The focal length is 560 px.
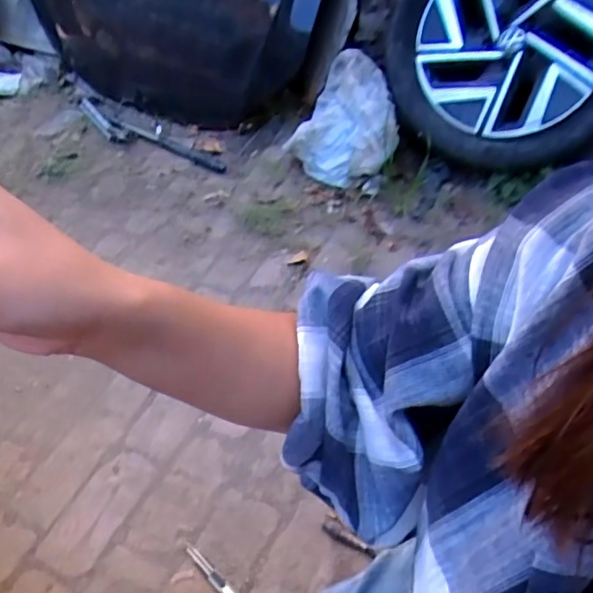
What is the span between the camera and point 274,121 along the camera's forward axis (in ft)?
5.852

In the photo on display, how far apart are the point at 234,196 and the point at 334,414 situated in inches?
50.87

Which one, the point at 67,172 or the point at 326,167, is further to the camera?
the point at 67,172

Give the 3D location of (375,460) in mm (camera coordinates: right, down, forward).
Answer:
(49, 103, 352)

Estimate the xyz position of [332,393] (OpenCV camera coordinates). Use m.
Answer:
(0.023, 0.061, 0.357)

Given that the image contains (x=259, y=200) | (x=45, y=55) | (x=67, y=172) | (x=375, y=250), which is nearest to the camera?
(x=375, y=250)

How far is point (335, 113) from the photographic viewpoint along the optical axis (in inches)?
62.84

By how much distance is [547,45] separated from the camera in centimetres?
138.7

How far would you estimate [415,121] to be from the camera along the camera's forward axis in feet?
4.978

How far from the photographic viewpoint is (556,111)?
1.399 metres

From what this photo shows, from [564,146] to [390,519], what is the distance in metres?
1.332

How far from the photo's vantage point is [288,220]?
58.45 inches

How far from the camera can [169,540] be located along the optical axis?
3.115 ft

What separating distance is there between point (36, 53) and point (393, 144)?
175.1cm

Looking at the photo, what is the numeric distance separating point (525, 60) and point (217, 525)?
127.1 cm

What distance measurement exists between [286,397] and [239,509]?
683 millimetres

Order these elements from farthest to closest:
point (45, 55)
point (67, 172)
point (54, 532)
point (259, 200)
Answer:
point (45, 55), point (67, 172), point (259, 200), point (54, 532)

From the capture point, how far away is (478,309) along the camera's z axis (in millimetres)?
298

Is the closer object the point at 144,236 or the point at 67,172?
the point at 144,236

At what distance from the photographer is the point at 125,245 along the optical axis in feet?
4.581

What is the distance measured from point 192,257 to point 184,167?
0.428 m

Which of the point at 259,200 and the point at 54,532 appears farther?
the point at 259,200

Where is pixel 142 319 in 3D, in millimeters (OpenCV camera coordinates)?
(-74, 11, 269)
